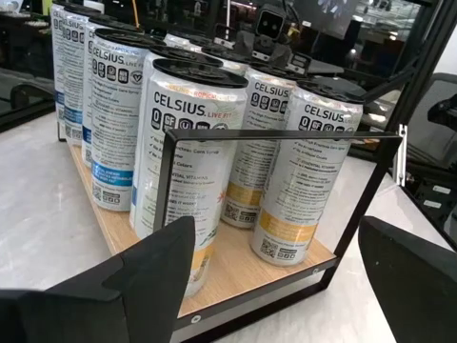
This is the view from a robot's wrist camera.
Which horizontal and vertical shift centers the end effector on the can at pixel (325, 110)?
4.4 centimeters right, 2.4 centimeters up

In the photo, does the black frame rail at pixel (177, 136) appear to the left of the hand?
yes

Distance from the jaw tips to the can at pixel (325, 110) along the approach axis?
about 12.1 centimeters

Ignoring left-right and up-down, how far ahead of the fingers along the gripper's pointing direction is the black frame rail at pixel (177, 136)?
about 4.3 centimeters

Tell me whether the hand should shift up or down, as the wrist camera sees it, to point at the black frame rail at pixel (177, 136).
up

